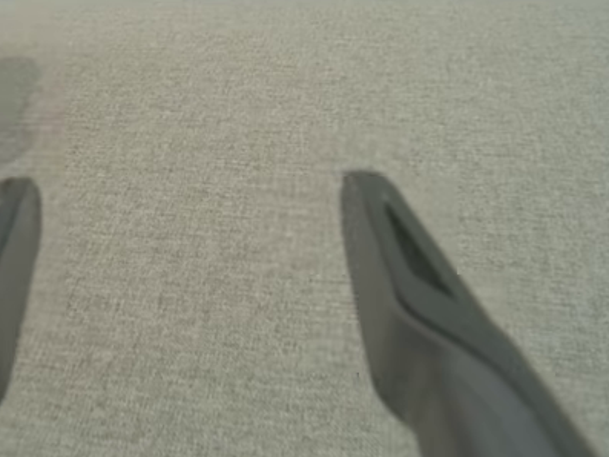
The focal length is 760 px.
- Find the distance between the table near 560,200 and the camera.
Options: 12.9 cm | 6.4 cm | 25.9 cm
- 25.9 cm
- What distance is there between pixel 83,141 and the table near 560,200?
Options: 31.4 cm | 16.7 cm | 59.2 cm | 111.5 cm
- 16.7 cm
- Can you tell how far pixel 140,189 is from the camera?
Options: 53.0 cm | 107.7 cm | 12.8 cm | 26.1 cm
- 26.1 cm
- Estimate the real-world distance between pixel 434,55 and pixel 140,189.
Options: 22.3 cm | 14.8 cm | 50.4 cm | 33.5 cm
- 14.8 cm
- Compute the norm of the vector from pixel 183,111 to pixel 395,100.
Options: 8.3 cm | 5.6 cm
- 8.3 cm
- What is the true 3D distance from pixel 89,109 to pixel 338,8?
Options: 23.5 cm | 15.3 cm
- 15.3 cm
